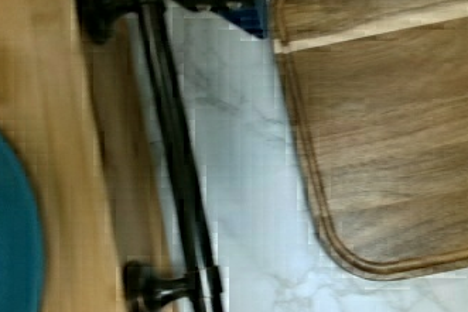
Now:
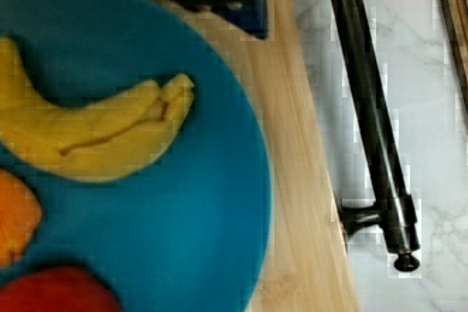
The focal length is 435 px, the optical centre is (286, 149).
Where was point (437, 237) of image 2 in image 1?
[278, 306]
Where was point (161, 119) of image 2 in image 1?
out of view
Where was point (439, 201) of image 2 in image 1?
[279, 269]
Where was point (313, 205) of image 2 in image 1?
[97, 281]
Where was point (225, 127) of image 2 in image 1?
[9, 208]
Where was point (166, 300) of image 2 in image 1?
out of view
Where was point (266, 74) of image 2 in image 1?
[62, 157]
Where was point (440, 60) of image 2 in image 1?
[282, 137]
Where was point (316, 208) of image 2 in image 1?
[100, 283]
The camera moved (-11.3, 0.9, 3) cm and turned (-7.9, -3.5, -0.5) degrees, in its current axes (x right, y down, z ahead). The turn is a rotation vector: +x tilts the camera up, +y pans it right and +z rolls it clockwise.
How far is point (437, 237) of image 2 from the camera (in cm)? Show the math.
In image 1: (278, 306)
Lens distortion: small
With the camera's turn undone = (278, 306) rotated by (7.9, 3.5, 0.5) degrees = (303, 241)
Shift in x = 303 - 437 = -134 px
Pixels from centre = 303 - 286 = 17 px
Depth = (focal length × move right - pixels from centre × move ahead) / shift = (435 × (-11.3) - 17 × 3) / (-134) = (-4915.5 - 51) / (-134) = -4966.5 / (-134) = 37.1 cm
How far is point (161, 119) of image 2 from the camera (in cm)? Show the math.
In image 1: out of view, so can't triangulate
Depth by eye ≈ 23.2 cm
